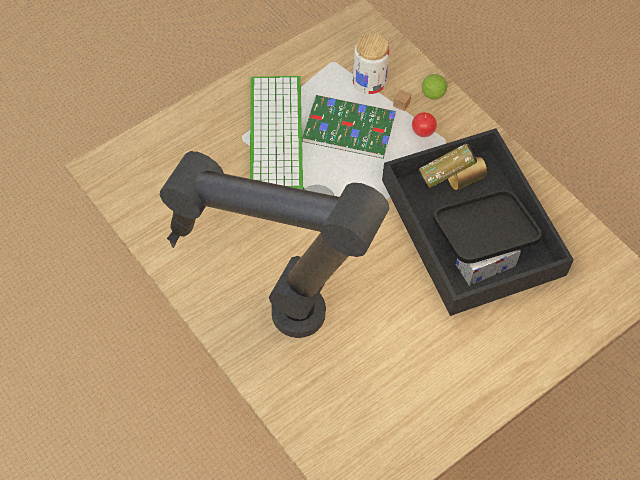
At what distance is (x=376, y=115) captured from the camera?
2.606 metres

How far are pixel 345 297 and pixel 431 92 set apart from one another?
0.616 meters

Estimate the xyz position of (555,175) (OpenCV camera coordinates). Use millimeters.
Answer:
(769, -211, 3339)

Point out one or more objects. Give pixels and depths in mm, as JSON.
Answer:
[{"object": "keyboard", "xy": [276, 130], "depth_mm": 2579}, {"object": "can", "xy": [447, 165], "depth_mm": 2402}]

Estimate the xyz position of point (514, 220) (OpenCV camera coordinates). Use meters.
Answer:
(0.452, -0.045, 2.379)

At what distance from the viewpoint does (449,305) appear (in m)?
2.310

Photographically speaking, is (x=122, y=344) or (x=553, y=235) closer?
(x=553, y=235)

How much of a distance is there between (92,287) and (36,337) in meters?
0.222

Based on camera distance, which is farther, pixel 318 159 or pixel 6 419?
pixel 6 419

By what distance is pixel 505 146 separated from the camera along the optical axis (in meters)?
2.488

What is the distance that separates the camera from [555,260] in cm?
239.8

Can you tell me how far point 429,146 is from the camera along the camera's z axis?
2.578 m

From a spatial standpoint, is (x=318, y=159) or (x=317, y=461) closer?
(x=317, y=461)

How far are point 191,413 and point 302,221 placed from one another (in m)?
1.163

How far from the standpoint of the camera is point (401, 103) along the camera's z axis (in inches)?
102.98

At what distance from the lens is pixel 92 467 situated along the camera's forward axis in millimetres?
2808

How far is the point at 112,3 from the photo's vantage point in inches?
145.79

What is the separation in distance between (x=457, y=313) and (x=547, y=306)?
20.9cm
